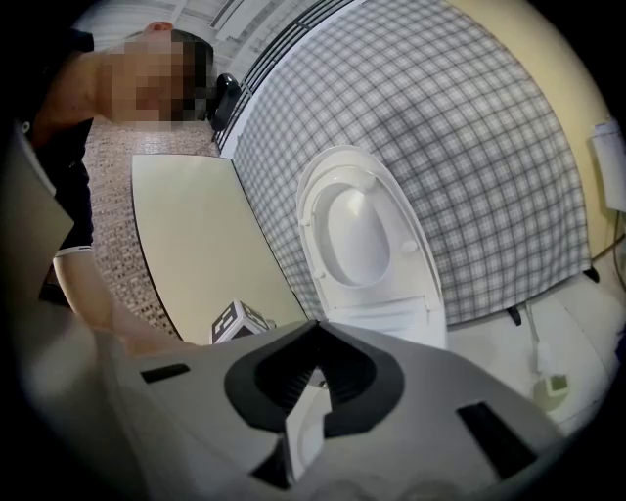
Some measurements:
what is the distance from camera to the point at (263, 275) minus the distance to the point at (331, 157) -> 674 millimetres
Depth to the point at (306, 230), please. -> 511 millimetres
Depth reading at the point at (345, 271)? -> 507 millimetres
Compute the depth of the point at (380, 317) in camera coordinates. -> 382 millimetres
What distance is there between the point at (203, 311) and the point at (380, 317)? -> 917 millimetres
